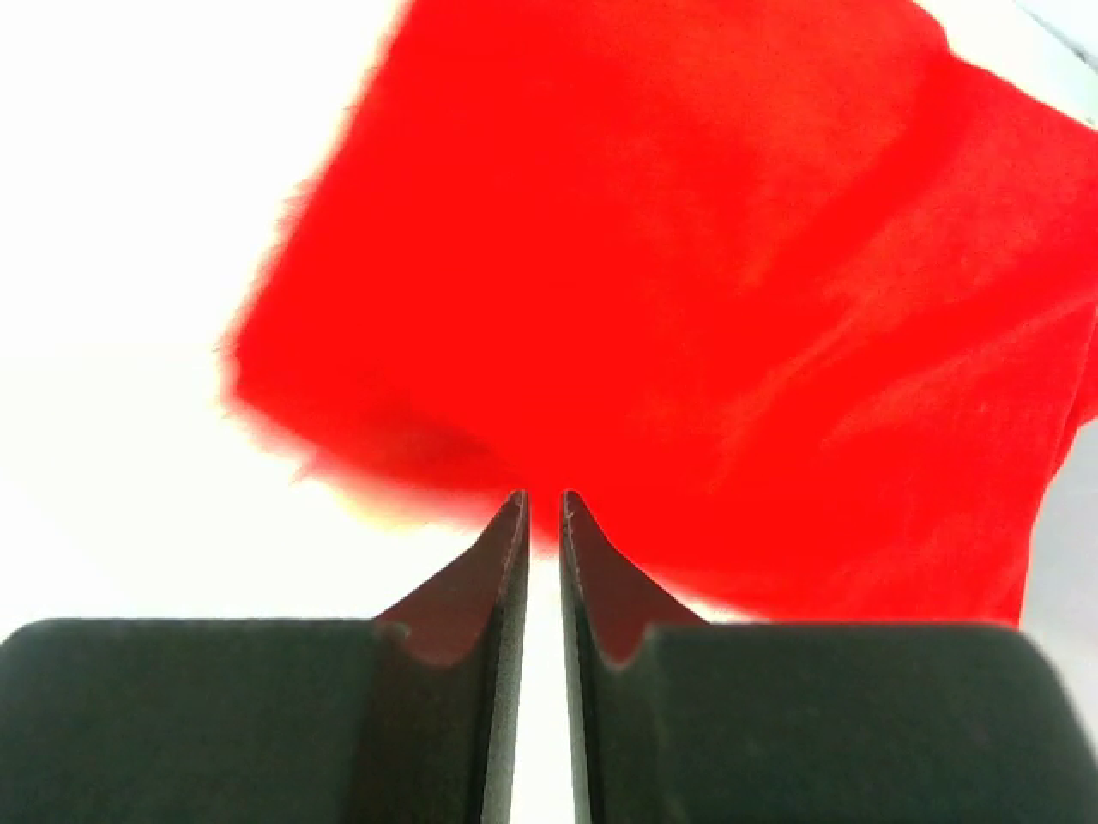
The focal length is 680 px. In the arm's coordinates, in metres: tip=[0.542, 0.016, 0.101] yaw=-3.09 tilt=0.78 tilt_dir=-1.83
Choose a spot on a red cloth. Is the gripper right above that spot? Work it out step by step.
Red cloth: at (738, 270)
Spot straight below the gripper: (484, 451)
Error right in the image ~ 0.088 m
Error up in the image ~ 0.059 m
Image right, in the arm's axes = (cos(yaw), sin(yaw)) = (cos(-3.09), sin(-3.09)) = (-0.999, -0.052)
Image up, in the arm's axes = (-sin(yaw), cos(yaw)) = (0.052, -0.999)
Move = error right * image right + error up * image up = 0.088 * (-0.999, -0.052) + 0.059 * (0.052, -0.999) = (-0.085, -0.064) m
Target = tip + move = (0.542, 0.016) + (-0.085, -0.064) = (0.457, -0.048) m
Length of the move = sqrt((-0.085)**2 + (-0.064)**2) = 0.106 m
Lined up (within 0.02 m)? 0.106 >= 0.02, so no
